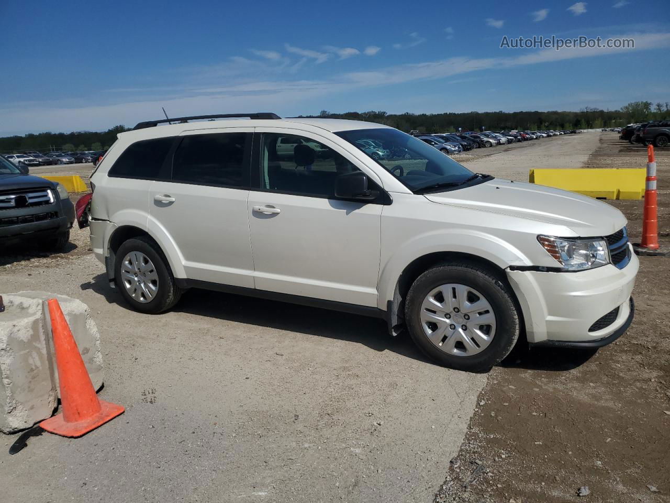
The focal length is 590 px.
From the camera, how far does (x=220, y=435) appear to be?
3.65 meters

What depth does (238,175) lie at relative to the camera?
17.3ft

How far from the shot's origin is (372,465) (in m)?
3.27

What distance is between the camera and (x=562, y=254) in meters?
4.00

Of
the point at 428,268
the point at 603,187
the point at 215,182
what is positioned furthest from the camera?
the point at 603,187

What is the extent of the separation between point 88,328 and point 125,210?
1886 mm

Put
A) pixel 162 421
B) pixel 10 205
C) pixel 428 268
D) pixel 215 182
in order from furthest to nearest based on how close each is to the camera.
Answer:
pixel 10 205, pixel 215 182, pixel 428 268, pixel 162 421

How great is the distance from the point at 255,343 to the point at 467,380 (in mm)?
1903

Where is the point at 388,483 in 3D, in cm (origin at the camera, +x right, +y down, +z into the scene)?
(28, 122, 311)

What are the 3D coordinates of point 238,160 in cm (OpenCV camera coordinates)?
(-86, -82, 529)

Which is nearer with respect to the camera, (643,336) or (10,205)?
(643,336)

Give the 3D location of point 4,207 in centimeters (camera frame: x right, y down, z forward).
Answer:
(-480, -64, 855)

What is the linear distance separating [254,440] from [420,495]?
3.59 ft

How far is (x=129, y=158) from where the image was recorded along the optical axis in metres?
6.02

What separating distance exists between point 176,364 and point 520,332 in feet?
8.92

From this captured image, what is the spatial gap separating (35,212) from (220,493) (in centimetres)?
725

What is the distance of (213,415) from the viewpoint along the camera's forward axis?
391cm

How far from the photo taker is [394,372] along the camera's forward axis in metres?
4.48

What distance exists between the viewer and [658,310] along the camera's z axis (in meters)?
5.57

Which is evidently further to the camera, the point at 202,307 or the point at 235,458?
the point at 202,307

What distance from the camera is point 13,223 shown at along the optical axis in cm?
862

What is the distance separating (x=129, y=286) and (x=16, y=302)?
1.90 m

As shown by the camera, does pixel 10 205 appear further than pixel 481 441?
Yes
